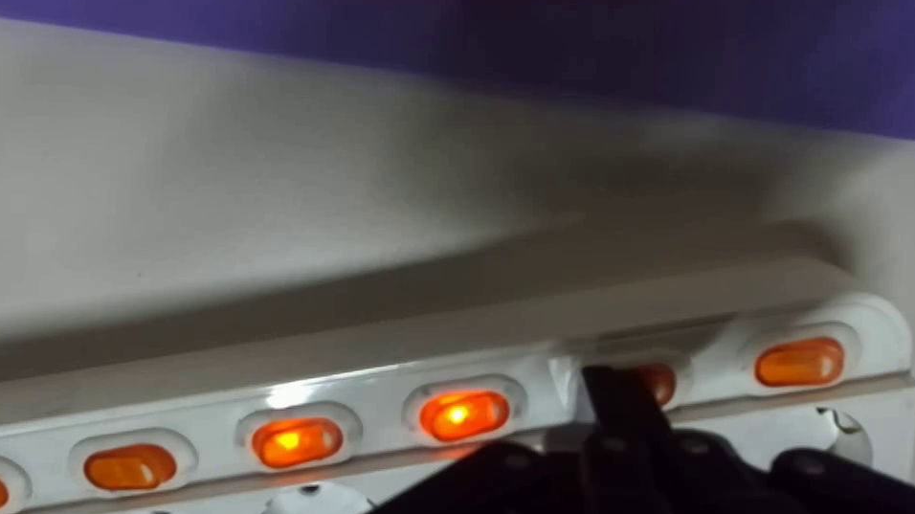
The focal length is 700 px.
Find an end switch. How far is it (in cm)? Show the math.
Pixel: (800, 361)
Opposite edges: (754, 365), (844, 360)
Span in pixels = sqrt((844 - 754)**2 + (365 - 360)**2) = 90 px
Physical span ~ 2.3 cm
Depth = focal length * physical span / span in pixels = 700 * 2.3 / 90 = 17.9 cm
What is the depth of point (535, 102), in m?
0.181
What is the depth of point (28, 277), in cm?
18.8
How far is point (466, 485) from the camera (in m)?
0.112
